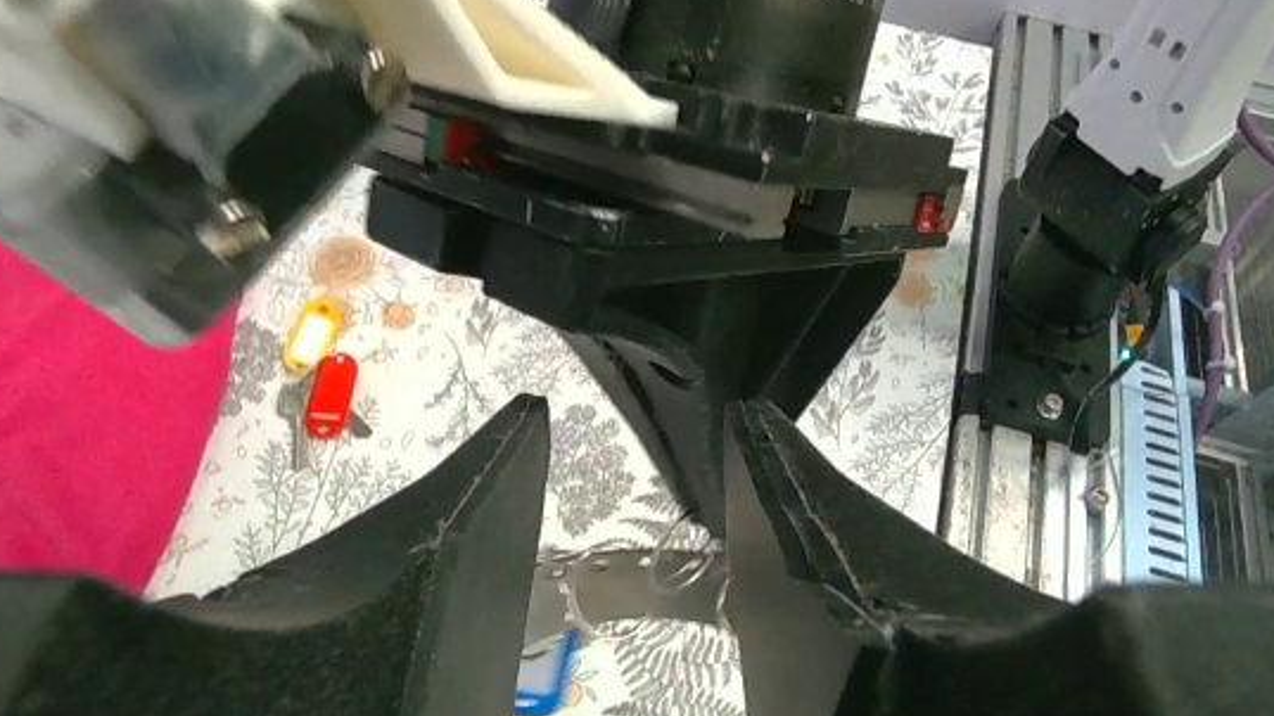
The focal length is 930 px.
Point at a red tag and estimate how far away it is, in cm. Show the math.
Position in the image: (328, 408)
Opposite edges: (322, 439), (339, 353)
Size in pixels = √((339 - 322)² + (439 - 353)²) = 88 px
Physical size ≈ 4.7 cm
Depth = focal length × physical size / size in pixels = 930 × 4.7 / 88 = 49.7 cm
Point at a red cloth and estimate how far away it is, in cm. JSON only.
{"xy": [48, 437], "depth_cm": 45.3}
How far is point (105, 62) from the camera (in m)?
0.073
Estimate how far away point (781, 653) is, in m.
0.095
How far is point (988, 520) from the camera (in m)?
0.478
